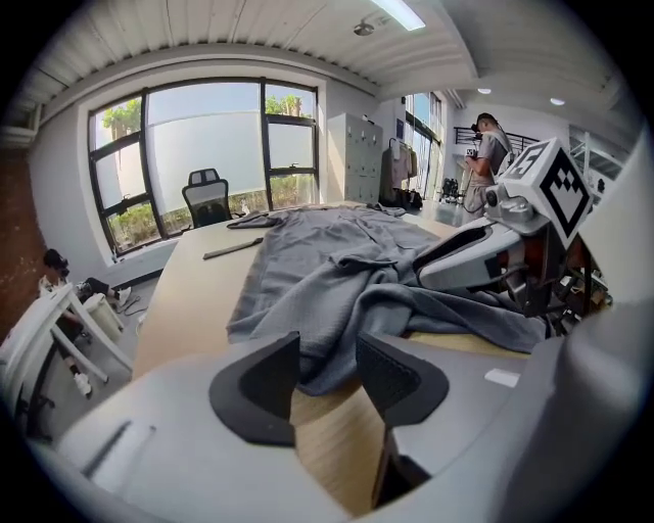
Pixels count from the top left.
Input: distance from camera to the surface at column 399, row 190? In meters, please.
Output: 3.040
Input: Camera distance of the surface at column 367, row 209? In meters, please.
Output: 0.709
Input: Camera distance of the surface at column 316, row 392? In meters, please.
Output: 0.108
Input: So which is further, the surface at column 236, row 335 or the surface at column 398, row 343?
Output: surface at column 236, row 335
Input: The surface at column 301, row 249 is how far from the camera? In meters, please.
Output: 0.341
